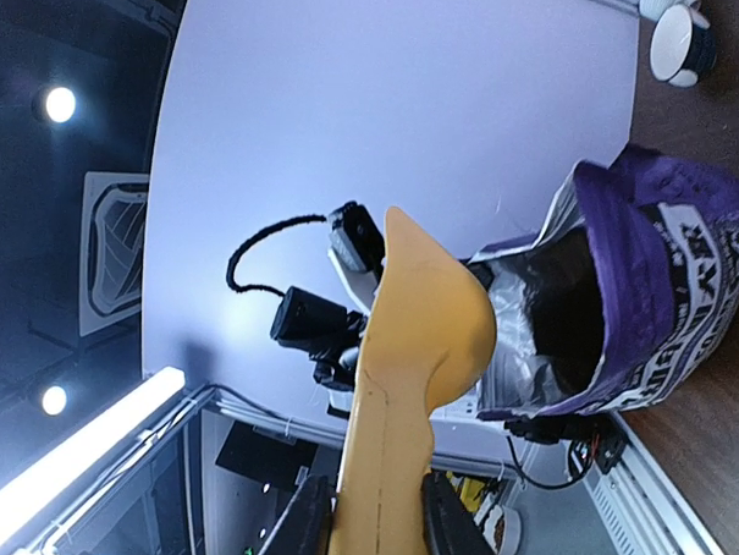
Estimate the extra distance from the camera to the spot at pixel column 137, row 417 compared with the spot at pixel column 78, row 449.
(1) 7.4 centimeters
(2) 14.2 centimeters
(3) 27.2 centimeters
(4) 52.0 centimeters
(2)

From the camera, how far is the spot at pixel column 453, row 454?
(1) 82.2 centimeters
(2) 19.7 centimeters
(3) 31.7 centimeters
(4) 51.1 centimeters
(1)

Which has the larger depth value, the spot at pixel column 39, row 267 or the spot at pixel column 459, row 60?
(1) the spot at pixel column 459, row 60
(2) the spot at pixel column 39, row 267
(2)

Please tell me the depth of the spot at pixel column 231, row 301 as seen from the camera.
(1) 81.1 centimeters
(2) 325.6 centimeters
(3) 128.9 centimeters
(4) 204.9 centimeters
(1)

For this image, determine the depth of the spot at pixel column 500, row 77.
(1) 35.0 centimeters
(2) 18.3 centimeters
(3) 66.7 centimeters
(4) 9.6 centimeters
(3)

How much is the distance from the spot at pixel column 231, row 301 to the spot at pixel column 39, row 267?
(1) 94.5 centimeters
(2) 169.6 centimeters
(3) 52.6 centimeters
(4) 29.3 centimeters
(2)

